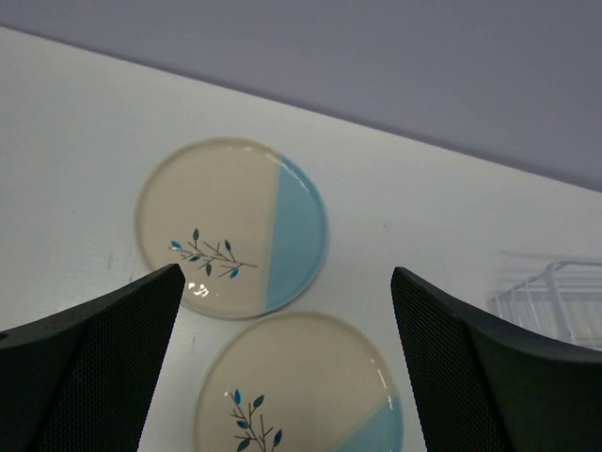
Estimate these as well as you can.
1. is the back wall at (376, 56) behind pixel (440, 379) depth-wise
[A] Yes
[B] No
[A] Yes
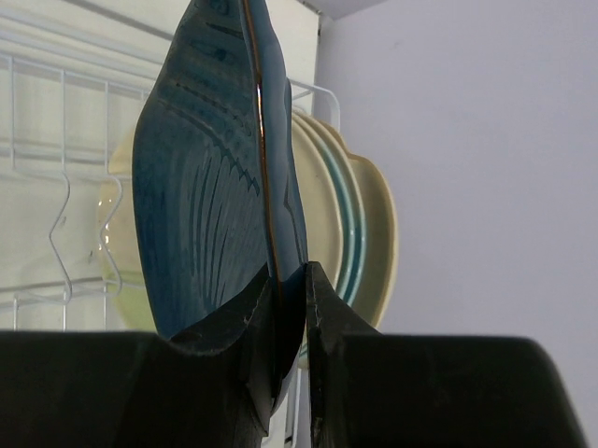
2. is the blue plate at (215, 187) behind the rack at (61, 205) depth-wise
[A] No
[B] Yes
[A] No
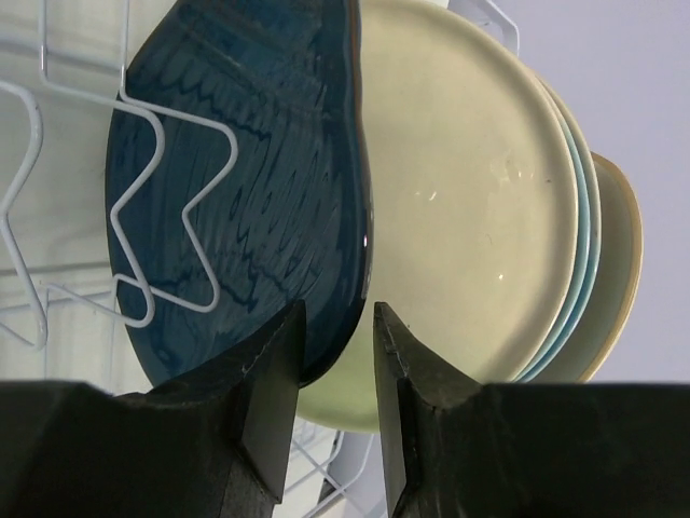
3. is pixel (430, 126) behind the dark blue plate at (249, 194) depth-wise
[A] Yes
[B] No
[A] Yes
